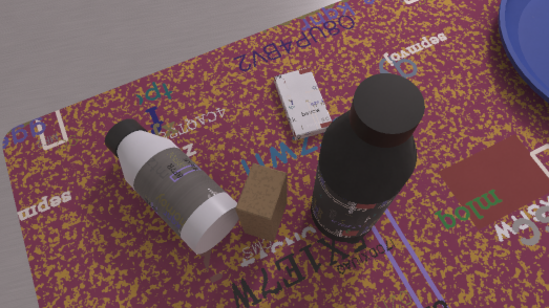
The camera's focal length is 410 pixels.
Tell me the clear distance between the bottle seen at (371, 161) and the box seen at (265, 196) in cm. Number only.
1.8
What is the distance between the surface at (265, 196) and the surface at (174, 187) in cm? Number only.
6.6
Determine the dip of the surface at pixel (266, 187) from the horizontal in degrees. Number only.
0
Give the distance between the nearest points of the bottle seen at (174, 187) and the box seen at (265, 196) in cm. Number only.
0.4
